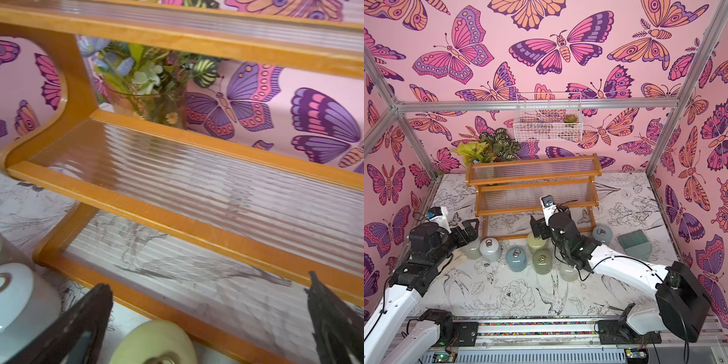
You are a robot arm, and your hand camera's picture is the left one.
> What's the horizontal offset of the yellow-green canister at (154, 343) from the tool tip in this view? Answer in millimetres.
left by 49 millimetres
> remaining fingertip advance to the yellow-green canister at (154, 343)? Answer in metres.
0.040 metres
